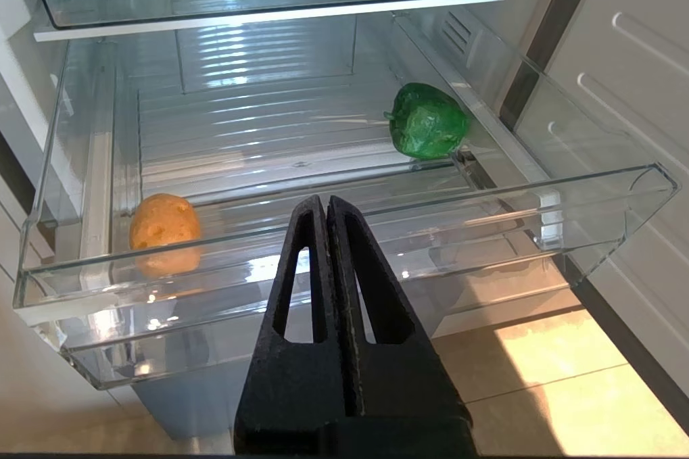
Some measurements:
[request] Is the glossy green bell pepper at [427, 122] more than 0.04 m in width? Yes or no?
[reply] yes
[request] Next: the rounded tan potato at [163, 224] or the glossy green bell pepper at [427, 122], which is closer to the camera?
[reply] the rounded tan potato
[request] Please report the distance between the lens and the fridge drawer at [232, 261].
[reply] 26.5 cm
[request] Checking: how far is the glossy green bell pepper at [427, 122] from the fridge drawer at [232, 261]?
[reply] 29.4 cm
